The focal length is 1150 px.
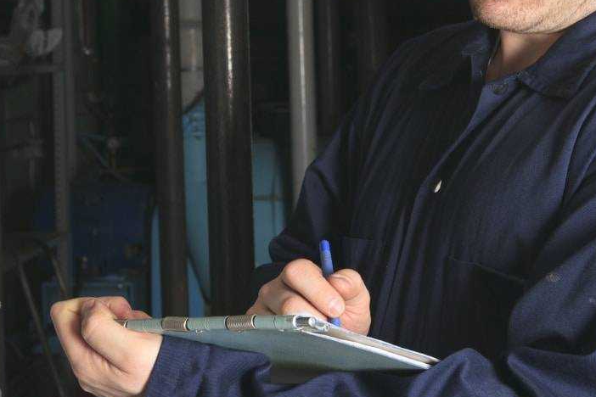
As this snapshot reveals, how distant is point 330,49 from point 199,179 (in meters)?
1.60

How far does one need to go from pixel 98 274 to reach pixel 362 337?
165 inches

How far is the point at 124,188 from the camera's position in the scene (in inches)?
199

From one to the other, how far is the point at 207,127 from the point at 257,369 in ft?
4.40

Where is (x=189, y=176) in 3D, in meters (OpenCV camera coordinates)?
(-0.46, -0.09, 4.87)

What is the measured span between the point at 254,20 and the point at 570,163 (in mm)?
7528

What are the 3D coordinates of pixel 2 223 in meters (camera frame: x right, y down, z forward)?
(-1.16, 0.10, 4.47)

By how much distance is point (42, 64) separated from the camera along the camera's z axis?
4335 millimetres

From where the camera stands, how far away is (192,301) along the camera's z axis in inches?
201

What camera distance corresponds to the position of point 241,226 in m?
2.38

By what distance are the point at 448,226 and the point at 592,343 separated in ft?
0.82

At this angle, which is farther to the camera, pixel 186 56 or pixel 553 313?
pixel 186 56

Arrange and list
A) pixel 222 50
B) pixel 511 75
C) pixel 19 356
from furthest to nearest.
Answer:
pixel 19 356 > pixel 222 50 > pixel 511 75

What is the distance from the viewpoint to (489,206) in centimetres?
115

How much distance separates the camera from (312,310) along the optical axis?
1.18 metres

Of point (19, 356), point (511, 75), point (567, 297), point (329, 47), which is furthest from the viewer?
point (329, 47)

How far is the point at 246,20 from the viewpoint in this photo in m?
2.40

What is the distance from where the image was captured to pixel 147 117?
23.6 ft

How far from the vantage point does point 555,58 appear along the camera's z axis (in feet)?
3.87

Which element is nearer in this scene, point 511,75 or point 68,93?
point 511,75

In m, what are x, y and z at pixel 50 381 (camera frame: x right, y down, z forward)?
(-1.00, 0.74, 4.69)

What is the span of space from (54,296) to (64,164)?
53 cm

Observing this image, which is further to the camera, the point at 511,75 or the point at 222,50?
the point at 222,50
